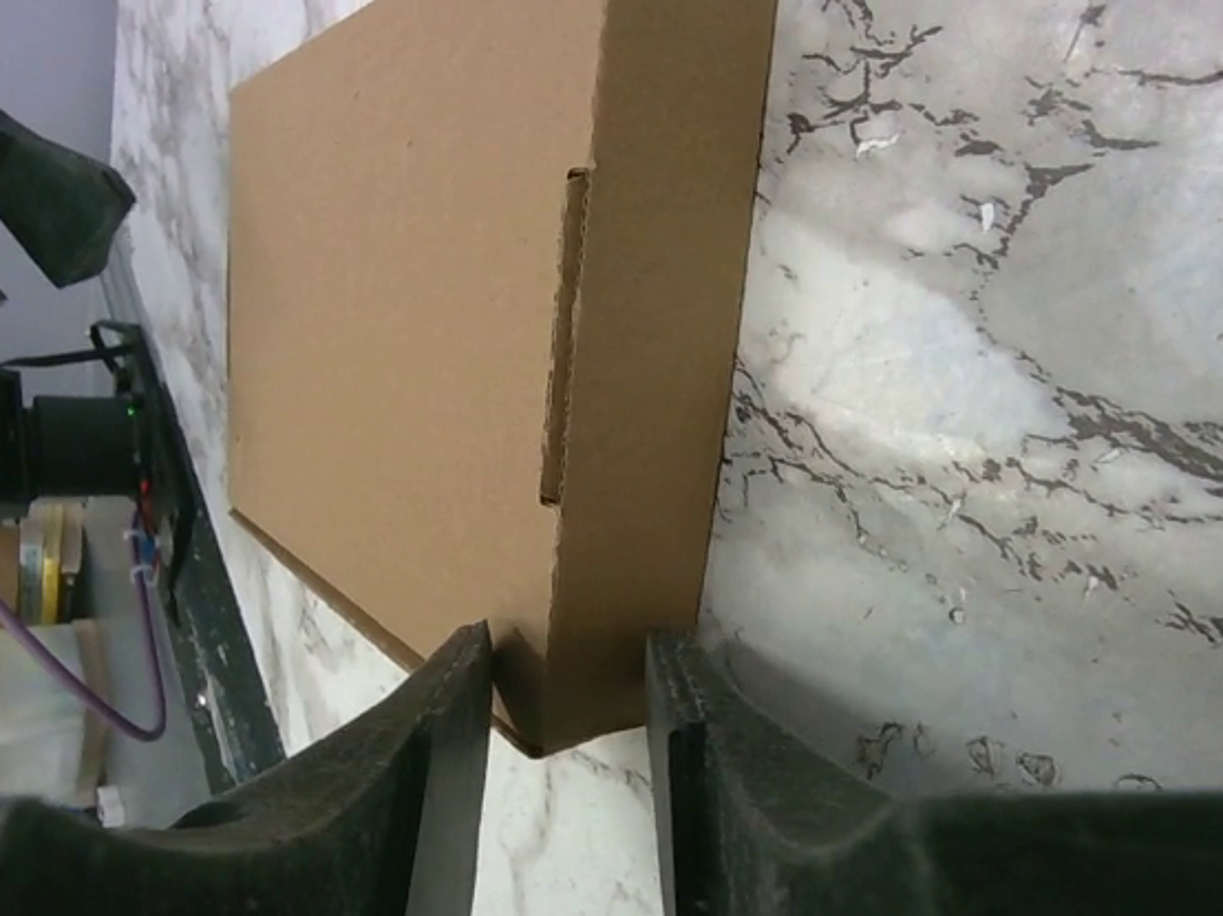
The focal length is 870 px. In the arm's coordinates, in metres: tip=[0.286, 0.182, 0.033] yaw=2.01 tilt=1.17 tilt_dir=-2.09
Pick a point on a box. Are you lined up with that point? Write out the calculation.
Box: pixel (491, 208)
Spot straight below the gripper: (571, 640)
Offset right in the picture ~ -0.004 m
Offset up in the picture ~ 0.071 m
Picture right, in the arm's axes = (cos(yaw), sin(yaw)) = (cos(2.01), sin(2.01)) = (-0.425, 0.905)
Picture up, in the arm's axes = (-sin(yaw), cos(yaw)) = (-0.905, -0.425)
Move = offset right * picture right + offset up * picture up = -0.004 * (-0.425, 0.905) + 0.071 * (-0.905, -0.425) = (-0.063, -0.034) m
Target = tip + move = (0.286, 0.182) + (-0.063, -0.034) = (0.223, 0.148) m
Length of the move = sqrt((-0.063)**2 + (-0.034)**2) = 0.072 m
Lined up (within 0.02 m)? 0.072 >= 0.02, so no
